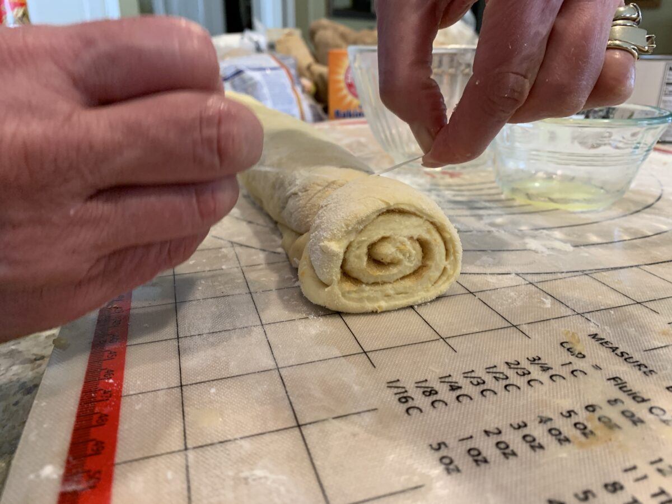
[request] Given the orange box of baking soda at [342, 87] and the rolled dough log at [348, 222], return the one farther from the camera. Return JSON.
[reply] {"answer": "orange box of baking soda"}
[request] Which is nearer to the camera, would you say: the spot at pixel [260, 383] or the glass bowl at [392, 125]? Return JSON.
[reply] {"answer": "spot at pixel [260, 383]"}
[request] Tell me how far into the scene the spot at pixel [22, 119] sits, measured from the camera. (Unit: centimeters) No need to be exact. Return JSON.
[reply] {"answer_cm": 24}
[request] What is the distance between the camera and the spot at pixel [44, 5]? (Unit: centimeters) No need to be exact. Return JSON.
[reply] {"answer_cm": 78}
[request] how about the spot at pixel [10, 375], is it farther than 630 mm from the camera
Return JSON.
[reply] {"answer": false}
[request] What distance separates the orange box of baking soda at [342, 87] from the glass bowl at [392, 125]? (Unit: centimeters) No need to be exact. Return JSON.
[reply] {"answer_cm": 31}
